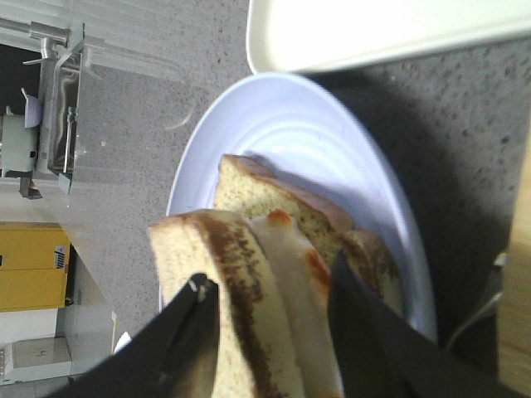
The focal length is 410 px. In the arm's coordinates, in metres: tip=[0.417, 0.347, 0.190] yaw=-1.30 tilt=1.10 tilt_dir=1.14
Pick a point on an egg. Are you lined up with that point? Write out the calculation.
Egg: at (291, 265)
Spot straight below the gripper: (389, 298)
Gap right in the picture ≈ -0.025 m
Gap up in the picture ≈ 0.012 m
Picture right, in the arm's axes = (cos(yaw), sin(yaw)) = (cos(-1.30), sin(-1.30)) = (0.267, -0.964)
Picture up, in the arm's axes = (-sin(yaw), cos(yaw)) = (0.964, 0.267)
Move = gap right × picture right + gap up × picture up = -0.025 × (0.267, -0.964) + 0.012 × (0.964, 0.267) = (0.005, 0.027) m
Goal = tip + move = (0.417, 0.347) + (0.005, 0.027) = (0.422, 0.374) m
Distance to move = √(0.005² + 0.027²) = 0.027 m
Lined up (within 0.02 m)? 0.027 ≥ 0.02, so no
